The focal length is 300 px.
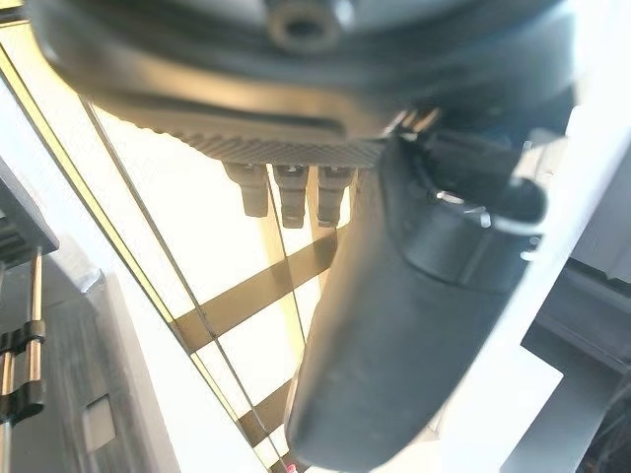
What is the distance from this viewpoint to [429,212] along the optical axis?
0.051m

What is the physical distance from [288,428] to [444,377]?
5.6cm

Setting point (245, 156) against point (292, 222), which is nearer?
point (245, 156)

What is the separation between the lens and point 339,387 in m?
0.077

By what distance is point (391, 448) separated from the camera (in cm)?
8.0

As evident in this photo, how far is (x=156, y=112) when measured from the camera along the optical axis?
5.5 centimetres

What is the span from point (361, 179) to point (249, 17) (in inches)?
1.31

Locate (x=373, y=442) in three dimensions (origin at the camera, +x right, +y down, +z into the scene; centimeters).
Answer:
(1.2, 5.3, 8.2)

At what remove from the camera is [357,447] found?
0.085m

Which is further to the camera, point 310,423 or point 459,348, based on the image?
point 310,423

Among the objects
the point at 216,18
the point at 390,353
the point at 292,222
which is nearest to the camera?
the point at 216,18

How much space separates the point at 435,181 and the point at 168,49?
4.8cm

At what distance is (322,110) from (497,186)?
0.034 meters

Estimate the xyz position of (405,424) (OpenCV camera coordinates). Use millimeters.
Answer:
(19, 44, 76)

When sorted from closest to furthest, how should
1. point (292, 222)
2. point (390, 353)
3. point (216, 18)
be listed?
point (216, 18) → point (390, 353) → point (292, 222)

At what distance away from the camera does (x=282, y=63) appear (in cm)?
4.7

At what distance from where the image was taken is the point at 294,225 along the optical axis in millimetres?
144

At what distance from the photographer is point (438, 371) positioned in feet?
0.217

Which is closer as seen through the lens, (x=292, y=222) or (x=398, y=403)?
(x=398, y=403)

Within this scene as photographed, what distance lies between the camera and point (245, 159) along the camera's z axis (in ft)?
0.256

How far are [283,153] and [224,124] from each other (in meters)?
0.019

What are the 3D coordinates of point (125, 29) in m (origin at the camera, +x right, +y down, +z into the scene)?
(-0.029, -0.032, 0.043)

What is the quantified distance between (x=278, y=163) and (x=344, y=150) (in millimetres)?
21
